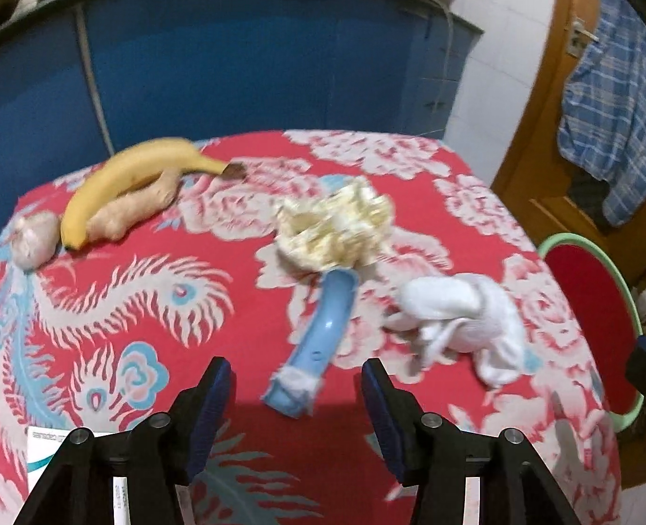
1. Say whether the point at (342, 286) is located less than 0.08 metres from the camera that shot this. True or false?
false
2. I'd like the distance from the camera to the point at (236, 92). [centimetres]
43.8 centimetres
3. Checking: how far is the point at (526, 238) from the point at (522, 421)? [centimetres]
18.1 centimetres
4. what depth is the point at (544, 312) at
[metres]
0.178 metres
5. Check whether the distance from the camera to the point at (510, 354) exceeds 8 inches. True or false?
false
